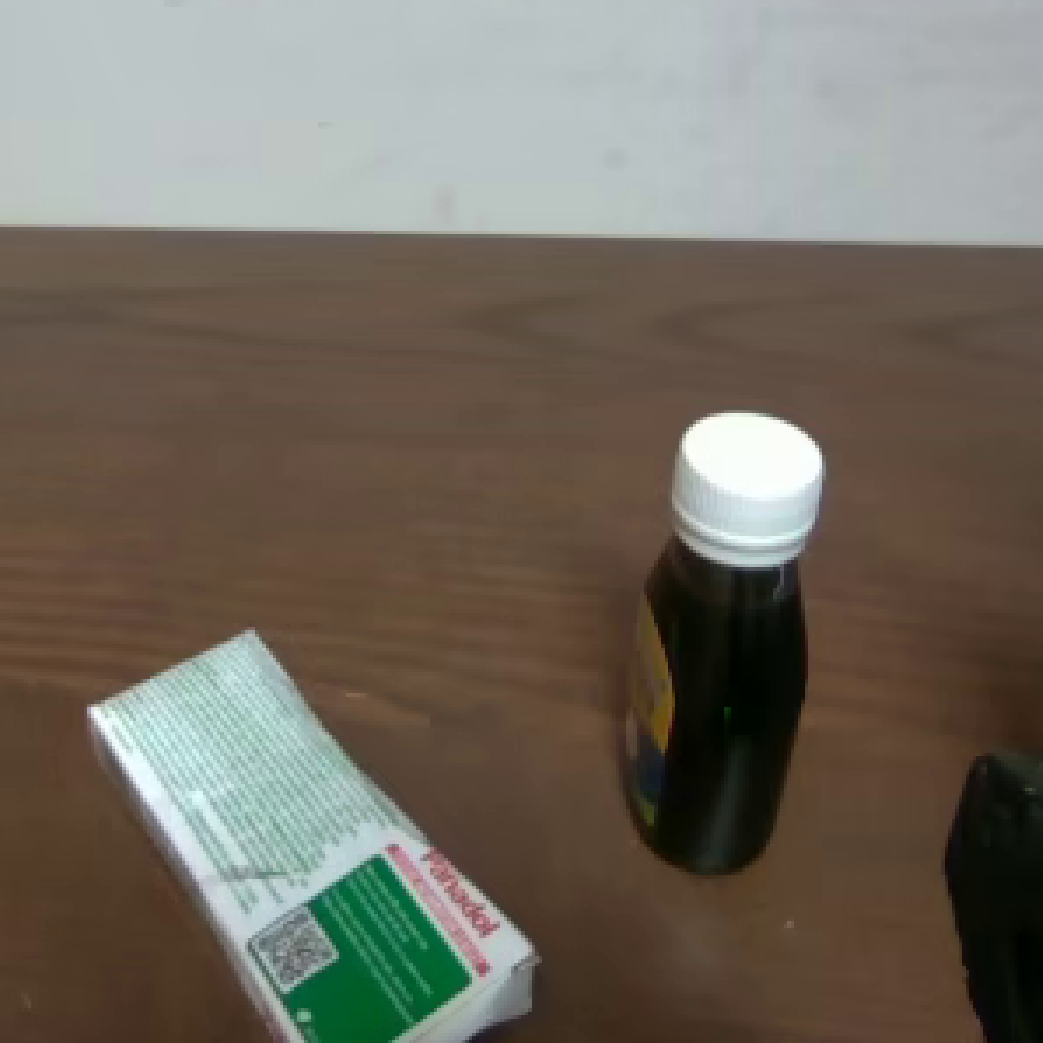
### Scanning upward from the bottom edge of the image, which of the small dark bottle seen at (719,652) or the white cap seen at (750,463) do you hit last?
the white cap

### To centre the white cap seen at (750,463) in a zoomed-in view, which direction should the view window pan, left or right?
right

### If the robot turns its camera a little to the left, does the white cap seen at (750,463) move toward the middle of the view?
no

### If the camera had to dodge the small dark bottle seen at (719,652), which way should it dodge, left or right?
left

